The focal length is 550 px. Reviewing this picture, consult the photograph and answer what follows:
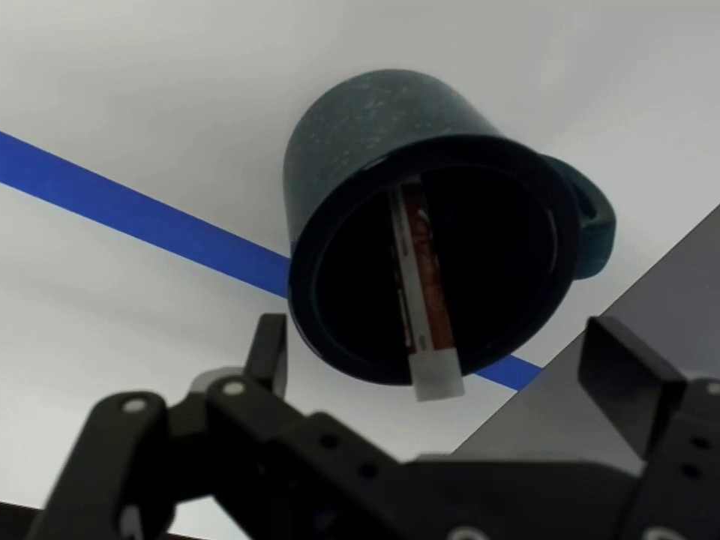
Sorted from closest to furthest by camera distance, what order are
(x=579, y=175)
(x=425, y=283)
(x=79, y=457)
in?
1. (x=79, y=457)
2. (x=425, y=283)
3. (x=579, y=175)

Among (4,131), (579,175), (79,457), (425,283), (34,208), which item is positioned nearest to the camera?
(79,457)

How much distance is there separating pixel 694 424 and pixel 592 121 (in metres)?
0.199

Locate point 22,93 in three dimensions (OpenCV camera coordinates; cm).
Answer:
(-13.5, -7.1, 21.3)

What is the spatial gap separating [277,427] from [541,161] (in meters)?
0.123

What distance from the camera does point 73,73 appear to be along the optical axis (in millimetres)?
213

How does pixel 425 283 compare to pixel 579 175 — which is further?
pixel 579 175

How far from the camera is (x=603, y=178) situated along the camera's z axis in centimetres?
28.5

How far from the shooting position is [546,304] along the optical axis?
19.8cm

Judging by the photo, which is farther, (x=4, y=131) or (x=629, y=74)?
(x=629, y=74)

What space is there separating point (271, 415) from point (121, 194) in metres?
0.182

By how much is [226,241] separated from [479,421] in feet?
0.718

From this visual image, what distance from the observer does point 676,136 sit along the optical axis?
0.914 ft

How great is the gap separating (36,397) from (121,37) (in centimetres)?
21.1

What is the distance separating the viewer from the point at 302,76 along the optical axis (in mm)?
230

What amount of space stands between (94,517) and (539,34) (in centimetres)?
23.9

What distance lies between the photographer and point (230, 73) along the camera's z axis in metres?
0.224

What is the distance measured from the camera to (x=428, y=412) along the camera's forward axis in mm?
369

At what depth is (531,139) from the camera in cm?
26.6

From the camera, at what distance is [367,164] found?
167mm

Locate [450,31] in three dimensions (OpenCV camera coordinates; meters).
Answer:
(0.037, -0.098, 0.231)

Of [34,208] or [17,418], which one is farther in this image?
[17,418]

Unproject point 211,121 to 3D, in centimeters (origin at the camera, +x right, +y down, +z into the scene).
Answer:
(-6.4, -6.4, 23.4)
